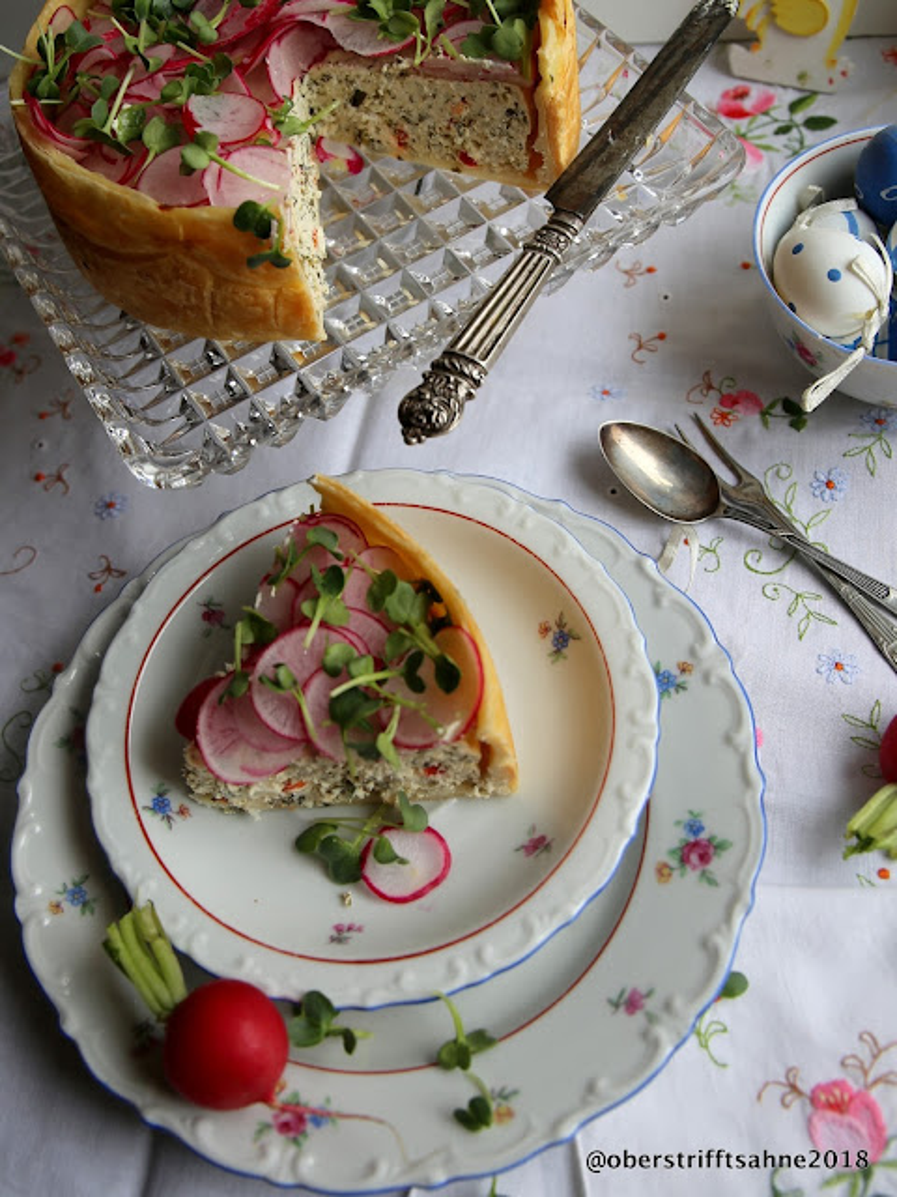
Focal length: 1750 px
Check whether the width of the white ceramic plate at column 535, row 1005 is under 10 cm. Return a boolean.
False
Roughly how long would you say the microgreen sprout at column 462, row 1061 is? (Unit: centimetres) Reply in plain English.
Probably 4.3 cm.
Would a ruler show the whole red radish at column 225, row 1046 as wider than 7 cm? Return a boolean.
False
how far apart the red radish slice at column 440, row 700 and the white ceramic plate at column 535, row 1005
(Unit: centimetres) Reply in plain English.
~10.2 cm
